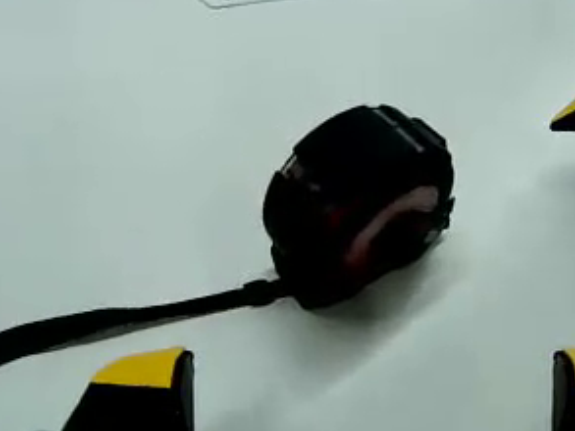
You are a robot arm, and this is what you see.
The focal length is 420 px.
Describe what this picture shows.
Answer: A dark tape measure with a wrist strap lies on a pale surface, with parts of a gripper visible at the edges of the view.
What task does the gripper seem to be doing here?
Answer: Reaching to pick up a tape measure
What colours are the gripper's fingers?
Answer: Black and yellow
camera to the tape measure at pixel [356, 200] distance pls
Answer: 151 millimetres.
The point at [126, 351] — depth?
Answer: 174 millimetres.
